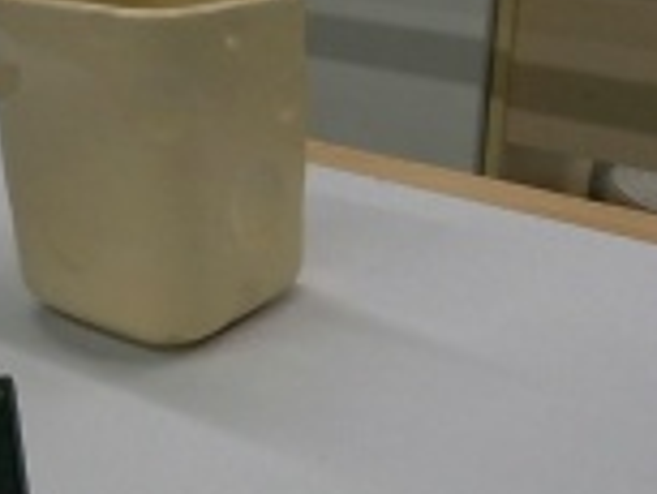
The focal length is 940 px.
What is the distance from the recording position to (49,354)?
1.027 ft

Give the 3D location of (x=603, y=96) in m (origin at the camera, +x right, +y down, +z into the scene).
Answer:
(0.430, -0.232, 1.465)

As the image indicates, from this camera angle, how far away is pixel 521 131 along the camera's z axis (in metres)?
1.57

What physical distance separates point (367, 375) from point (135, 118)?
10.7 cm

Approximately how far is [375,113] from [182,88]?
1.41m

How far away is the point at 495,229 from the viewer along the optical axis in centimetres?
42.3

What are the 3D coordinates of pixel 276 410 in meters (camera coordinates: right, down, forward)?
(-0.015, 0.050, 0.282)

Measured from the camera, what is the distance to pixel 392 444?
26.6 cm

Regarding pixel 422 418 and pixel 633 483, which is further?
pixel 422 418

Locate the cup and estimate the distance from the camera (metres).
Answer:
[148,148], 0.279 metres

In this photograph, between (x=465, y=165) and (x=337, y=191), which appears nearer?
(x=337, y=191)

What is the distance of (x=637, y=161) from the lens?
1.48 metres

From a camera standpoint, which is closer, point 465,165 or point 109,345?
point 109,345

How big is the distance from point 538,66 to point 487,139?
5.76 inches

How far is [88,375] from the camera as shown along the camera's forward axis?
0.984ft

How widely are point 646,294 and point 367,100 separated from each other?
1.33m

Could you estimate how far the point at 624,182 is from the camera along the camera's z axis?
6.588 feet

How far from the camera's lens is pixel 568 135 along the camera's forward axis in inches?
59.93
